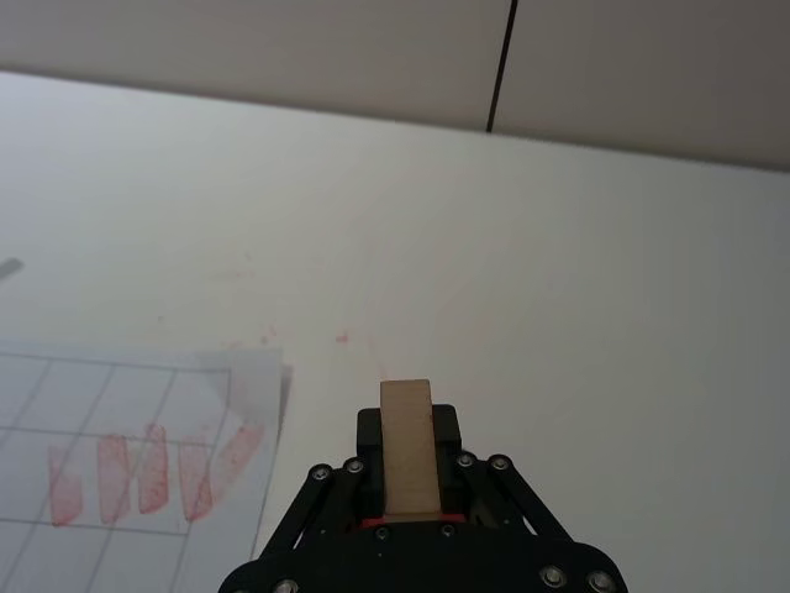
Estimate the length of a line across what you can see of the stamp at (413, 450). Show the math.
Real size ≈ 1.6 cm
Edge pixels: (383, 452), (435, 449)
Size in pixels = √((435 − 383)² + (452 − 449)²) = 52 px
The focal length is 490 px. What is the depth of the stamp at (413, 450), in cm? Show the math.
Depth = focal length × real size / size in pixels = 490 × 1.6 / 52 = 15.1 cm
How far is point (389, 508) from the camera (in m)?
0.140
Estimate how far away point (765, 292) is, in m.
0.305
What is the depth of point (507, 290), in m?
0.300
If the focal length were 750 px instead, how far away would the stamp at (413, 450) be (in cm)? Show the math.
Depth = focal length × real size / size in pixels = 750 × 1.6 / 52 = 23.1 cm
